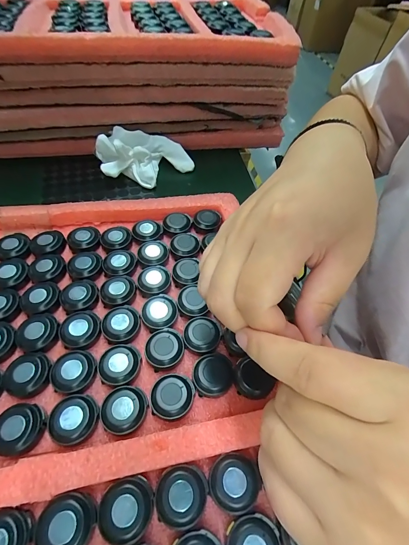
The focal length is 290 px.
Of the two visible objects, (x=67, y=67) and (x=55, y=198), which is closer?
(x=67, y=67)

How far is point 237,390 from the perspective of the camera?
0.21 metres

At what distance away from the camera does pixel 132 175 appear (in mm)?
373

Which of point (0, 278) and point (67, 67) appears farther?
point (67, 67)

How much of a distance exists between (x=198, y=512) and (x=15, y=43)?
1.310ft

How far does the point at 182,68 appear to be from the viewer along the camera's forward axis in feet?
1.04

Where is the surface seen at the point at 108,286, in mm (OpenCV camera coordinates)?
(-82, 12, 245)

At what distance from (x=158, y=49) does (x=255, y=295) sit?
0.978 ft

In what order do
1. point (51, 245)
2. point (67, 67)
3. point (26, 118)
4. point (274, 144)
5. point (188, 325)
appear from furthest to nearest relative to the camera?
point (274, 144), point (26, 118), point (67, 67), point (51, 245), point (188, 325)

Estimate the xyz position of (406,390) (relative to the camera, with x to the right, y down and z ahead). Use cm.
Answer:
(6.6, 3.8, 9.3)

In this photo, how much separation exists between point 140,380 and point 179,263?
4.11 inches

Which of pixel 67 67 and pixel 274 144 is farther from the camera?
pixel 274 144

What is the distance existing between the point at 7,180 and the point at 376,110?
45.8cm

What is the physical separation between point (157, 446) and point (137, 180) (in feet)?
1.00

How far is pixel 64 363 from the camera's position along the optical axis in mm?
204

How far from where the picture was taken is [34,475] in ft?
0.54

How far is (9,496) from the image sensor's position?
0.16 metres

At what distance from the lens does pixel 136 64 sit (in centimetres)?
30.5

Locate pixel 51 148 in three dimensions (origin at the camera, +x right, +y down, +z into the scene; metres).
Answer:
(-0.202, -0.164, 0.378)

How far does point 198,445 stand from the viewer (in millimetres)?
179

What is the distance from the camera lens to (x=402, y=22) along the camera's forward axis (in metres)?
1.58

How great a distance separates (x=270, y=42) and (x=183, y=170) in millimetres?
168

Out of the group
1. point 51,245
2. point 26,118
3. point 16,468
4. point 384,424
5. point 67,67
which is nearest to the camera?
point 384,424
